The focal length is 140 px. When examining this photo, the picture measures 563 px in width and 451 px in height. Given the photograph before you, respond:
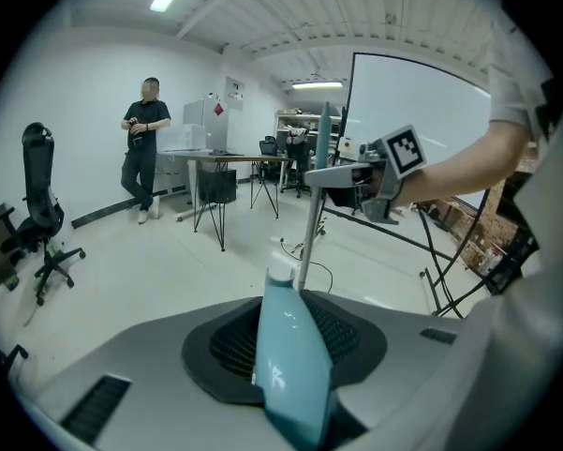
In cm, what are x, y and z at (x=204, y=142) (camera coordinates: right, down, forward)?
(-84.7, -90.8, 132.1)

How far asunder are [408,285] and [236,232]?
174.7 centimetres

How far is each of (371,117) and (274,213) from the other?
4.948 ft

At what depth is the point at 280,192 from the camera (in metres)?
2.85

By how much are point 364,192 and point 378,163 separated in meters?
0.05

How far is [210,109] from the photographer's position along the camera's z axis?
1.55 meters

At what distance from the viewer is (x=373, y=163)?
0.612ft

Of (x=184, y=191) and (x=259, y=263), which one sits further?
(x=184, y=191)

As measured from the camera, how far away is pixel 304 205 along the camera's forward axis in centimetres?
236.6

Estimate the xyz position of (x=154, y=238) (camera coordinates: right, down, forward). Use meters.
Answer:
(-1.220, 0.127, 1.089)

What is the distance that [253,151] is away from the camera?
315.8 cm

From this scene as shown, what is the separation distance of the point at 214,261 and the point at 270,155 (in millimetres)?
2857

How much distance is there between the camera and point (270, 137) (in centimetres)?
286.8

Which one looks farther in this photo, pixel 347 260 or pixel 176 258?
pixel 347 260

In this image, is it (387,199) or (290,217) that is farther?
(290,217)

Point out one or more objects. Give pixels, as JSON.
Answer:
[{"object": "person", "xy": [146, 142]}, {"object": "pole", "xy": [310, 227]}]

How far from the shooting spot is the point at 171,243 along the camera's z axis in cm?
109.5

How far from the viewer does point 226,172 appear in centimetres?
180.1
